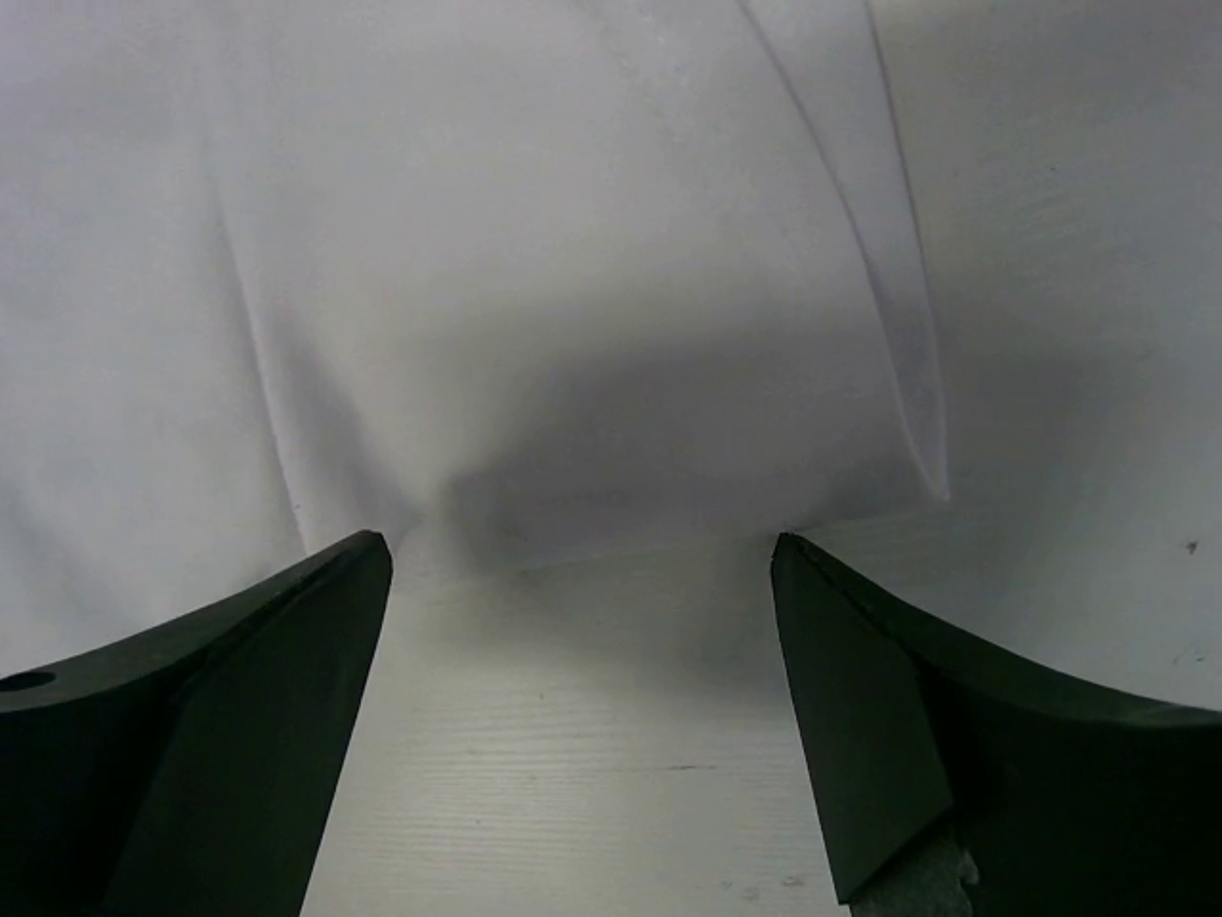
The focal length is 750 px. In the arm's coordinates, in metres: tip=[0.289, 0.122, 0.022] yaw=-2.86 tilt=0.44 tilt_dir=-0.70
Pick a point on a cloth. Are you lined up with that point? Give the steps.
Cloth: pixel (573, 287)
Spot straight below the gripper: (594, 524)
Gap right in the picture ≈ -0.004 m
Gap up in the picture ≈ 0.051 m
Picture right, in the arm's axes = (cos(yaw), sin(yaw)) = (cos(-2.86), sin(-2.86)) = (-0.961, -0.278)
Picture up, in the arm's axes = (-sin(yaw), cos(yaw)) = (0.278, -0.961)
Move = gap right · picture right + gap up · picture up = -0.004 · (-0.961, -0.278) + 0.051 · (0.278, -0.961) = (0.018, -0.048) m
Target = tip + move = (0.289, 0.122) + (0.018, -0.048) = (0.307, 0.074) m
Distance to move = √(0.018² + (-0.048)²) = 0.051 m
Lined up (within 0.02 m)? 0.051 ≥ 0.02, so no
